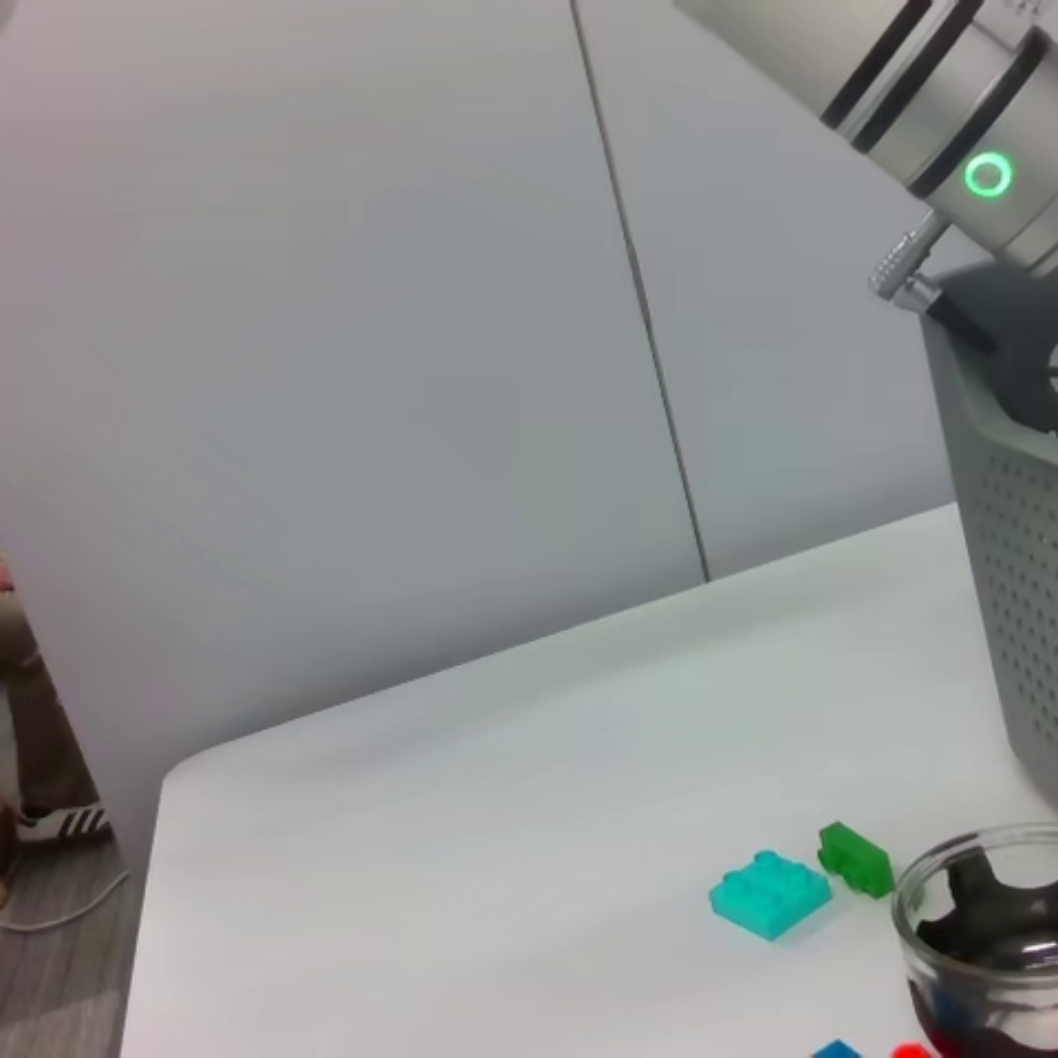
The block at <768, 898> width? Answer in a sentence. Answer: From the image, the width of the block at <768, 898> is estimated at 35mm.
